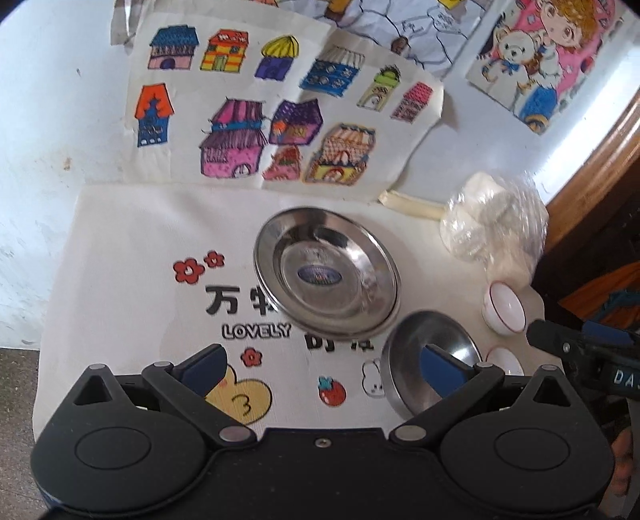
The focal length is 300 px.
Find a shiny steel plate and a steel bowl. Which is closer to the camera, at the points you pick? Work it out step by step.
Shiny steel plate: at (326, 272), depth: about 33.5 cm
Steel bowl: at (408, 353), depth: about 27.0 cm
Compare the depths: 27.0 < 33.5
Closer: steel bowl
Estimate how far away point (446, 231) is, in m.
0.454
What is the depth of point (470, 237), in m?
0.426
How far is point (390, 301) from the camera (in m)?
0.316
